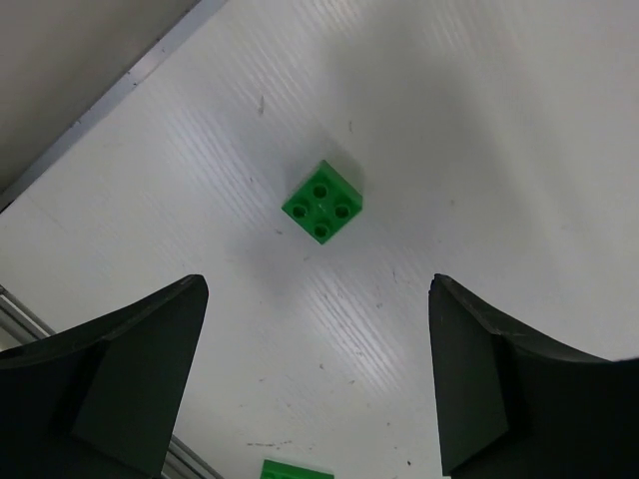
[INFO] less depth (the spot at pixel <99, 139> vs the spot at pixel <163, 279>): The spot at pixel <99, 139>
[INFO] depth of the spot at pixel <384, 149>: 8.3 inches
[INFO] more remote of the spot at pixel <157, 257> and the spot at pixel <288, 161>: The spot at pixel <157, 257>
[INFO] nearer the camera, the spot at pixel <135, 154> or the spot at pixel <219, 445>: The spot at pixel <135, 154>
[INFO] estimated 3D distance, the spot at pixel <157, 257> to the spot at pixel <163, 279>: 0.7 inches
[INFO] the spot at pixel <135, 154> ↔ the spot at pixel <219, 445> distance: 10.0 inches
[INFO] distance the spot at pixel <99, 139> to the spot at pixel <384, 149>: 6.4 inches
